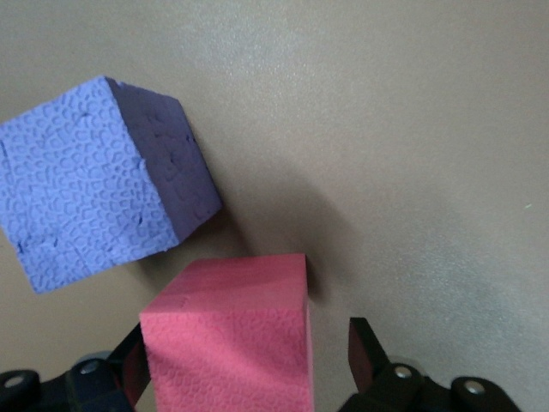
* **the point at column 359, row 231 z-depth (centimetres):** 16.4
* **distance camera to the point at column 24, row 342 (centimetres):** 19.7
* **the point at column 274, row 269 z-depth (centimetres):** 14.9
* **the point at column 274, row 269 to the point at column 359, row 231 straight line (centimetres):** 4.8
